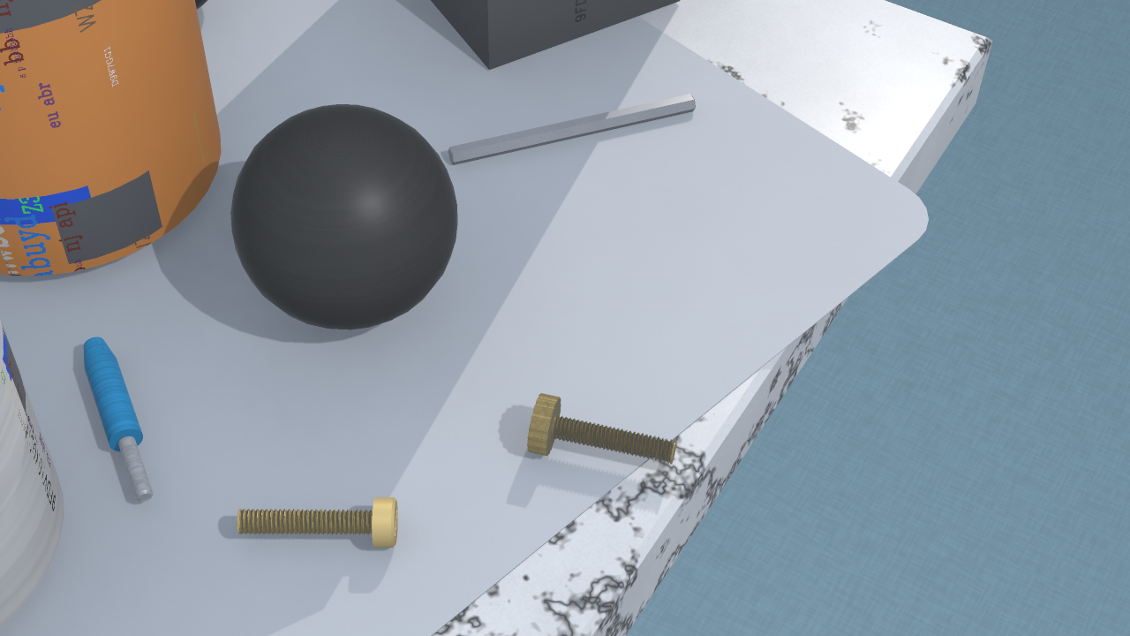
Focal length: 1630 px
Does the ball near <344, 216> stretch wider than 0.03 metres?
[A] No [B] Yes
[B] Yes
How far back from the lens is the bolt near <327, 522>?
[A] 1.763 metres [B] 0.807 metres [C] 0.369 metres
[C] 0.369 metres
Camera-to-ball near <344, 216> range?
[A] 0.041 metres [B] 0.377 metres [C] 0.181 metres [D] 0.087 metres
[B] 0.377 metres
